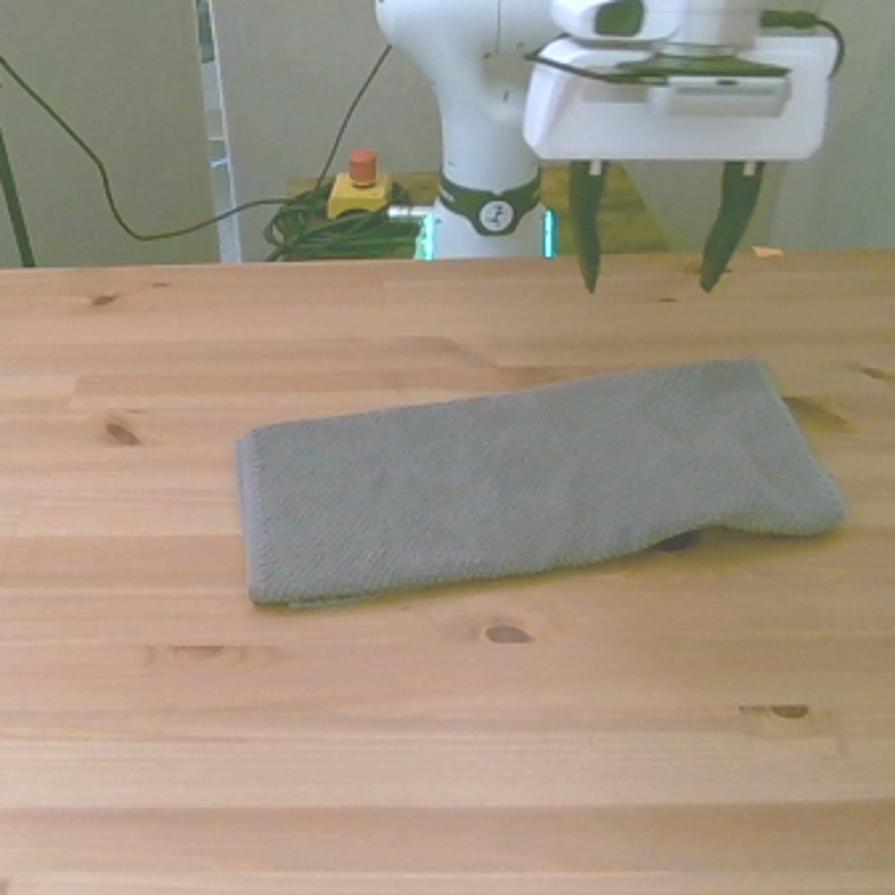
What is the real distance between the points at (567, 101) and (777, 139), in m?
0.147
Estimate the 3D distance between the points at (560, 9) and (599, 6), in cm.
4.1
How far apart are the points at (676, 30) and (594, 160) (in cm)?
9.8
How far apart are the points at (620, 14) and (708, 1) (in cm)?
5.1
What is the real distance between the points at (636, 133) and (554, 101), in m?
0.062
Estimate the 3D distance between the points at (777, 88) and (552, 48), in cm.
14.9
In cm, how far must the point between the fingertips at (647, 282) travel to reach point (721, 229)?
6.2
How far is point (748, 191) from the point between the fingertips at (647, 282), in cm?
9.1
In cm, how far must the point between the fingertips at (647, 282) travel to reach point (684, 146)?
10.7
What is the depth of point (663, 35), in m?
0.627
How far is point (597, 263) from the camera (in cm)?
72.0
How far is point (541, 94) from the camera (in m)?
0.664
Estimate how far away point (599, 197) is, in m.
0.698
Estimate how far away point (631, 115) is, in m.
0.667
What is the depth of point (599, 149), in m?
0.676
